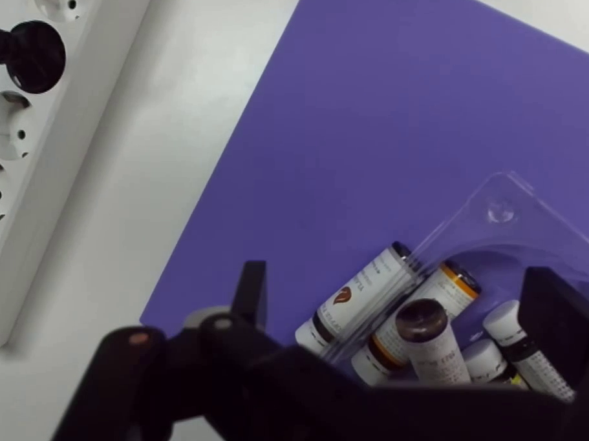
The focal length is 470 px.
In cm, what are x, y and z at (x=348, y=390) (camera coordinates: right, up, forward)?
(1.0, -3.1, 8.5)

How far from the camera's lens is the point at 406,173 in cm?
26.1

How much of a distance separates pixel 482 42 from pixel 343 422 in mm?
231

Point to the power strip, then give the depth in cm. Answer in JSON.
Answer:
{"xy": [53, 167], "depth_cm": 29.0}

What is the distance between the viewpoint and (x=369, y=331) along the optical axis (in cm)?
25.4

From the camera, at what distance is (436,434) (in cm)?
7.5

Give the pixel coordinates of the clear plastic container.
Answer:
(537, 218)

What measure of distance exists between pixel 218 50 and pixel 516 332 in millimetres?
228

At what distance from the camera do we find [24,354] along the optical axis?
1.105ft

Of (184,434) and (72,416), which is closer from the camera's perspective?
(72,416)

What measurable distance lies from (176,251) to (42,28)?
0.473 feet

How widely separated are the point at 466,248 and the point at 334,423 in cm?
14.6

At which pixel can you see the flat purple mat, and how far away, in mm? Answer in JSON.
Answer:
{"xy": [383, 122], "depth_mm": 262}

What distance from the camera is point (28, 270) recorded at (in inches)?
12.55

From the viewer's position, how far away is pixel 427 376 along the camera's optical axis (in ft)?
0.739

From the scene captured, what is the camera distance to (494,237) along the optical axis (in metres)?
0.198

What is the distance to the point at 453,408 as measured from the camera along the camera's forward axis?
8.9 centimetres

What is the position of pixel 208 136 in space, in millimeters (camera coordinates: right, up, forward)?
(-52, 51, 291)

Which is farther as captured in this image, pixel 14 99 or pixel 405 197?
pixel 14 99

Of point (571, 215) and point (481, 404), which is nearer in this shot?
point (481, 404)
